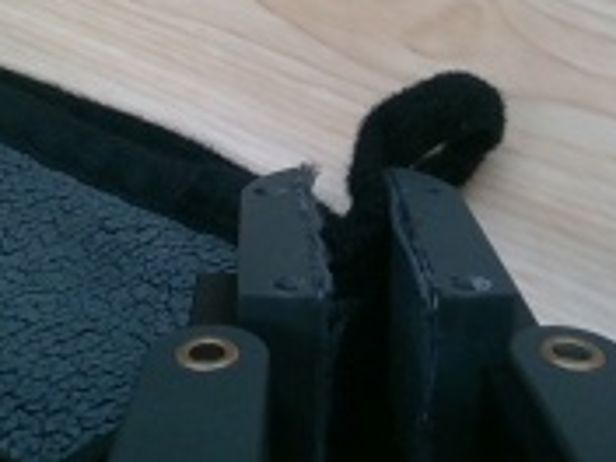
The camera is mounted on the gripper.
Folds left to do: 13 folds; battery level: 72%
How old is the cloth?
Can't tell from the photo.
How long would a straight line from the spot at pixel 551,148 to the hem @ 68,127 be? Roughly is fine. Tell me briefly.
Approximately 0.08 m.
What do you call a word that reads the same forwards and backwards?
A palindrome.
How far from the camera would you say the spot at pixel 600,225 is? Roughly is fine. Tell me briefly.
Estimated at 0.12 m.
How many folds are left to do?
13 folds
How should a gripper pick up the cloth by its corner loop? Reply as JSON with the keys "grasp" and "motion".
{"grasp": "close the jaws firmly around the base of the loop", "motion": "lift slowly so the cloth hangs freely"}
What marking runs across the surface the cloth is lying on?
Wood grain.
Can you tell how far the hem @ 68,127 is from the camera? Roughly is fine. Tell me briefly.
Looks like 0.12 m.
